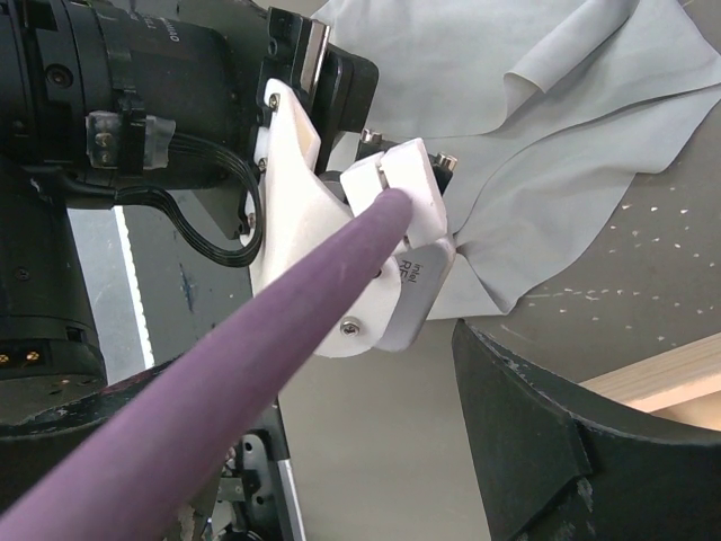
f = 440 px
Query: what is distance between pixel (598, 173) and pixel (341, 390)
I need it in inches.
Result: around 7.8 inches
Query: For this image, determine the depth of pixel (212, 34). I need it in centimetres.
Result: around 14.4 centimetres
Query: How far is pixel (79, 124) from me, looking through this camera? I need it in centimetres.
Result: around 11.6 centimetres
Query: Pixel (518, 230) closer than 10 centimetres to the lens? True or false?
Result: false
